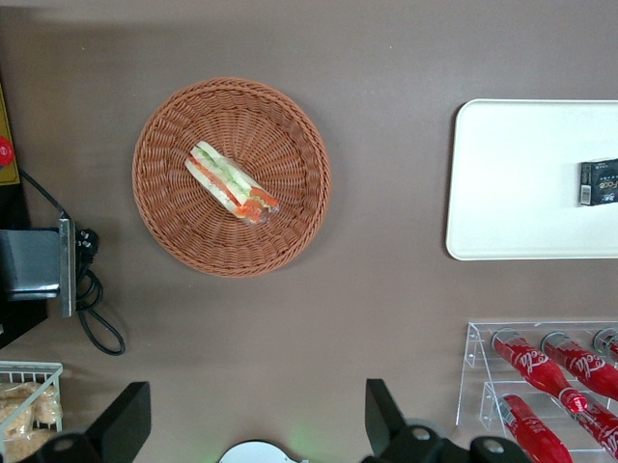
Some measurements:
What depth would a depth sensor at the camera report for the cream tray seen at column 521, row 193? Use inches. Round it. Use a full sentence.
The range from the camera to the cream tray seen at column 521, row 193 is 25 inches.
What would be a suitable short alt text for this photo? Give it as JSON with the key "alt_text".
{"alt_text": "Overhead view of a table with a wrapped sandwich in a round wicker basket, a white tray holding a small dark box, and a clear container of red bottles"}
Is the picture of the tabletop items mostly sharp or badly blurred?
Mostly sharp
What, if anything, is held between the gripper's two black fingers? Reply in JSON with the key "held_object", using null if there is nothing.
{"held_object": null}
